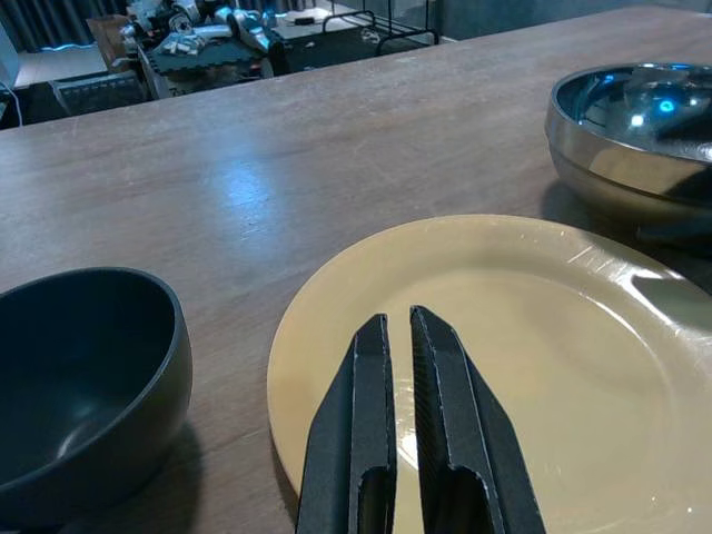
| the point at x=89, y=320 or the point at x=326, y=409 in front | The point at x=326, y=409. |
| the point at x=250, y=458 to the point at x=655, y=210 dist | 0.23 m. |
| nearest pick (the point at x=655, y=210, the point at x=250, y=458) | The point at x=250, y=458. |
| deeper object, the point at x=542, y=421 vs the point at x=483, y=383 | The point at x=542, y=421. |
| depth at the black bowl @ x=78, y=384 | 0.19 m. |
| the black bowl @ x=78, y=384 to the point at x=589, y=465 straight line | 0.21 m. |
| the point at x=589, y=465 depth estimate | 0.17 m. |
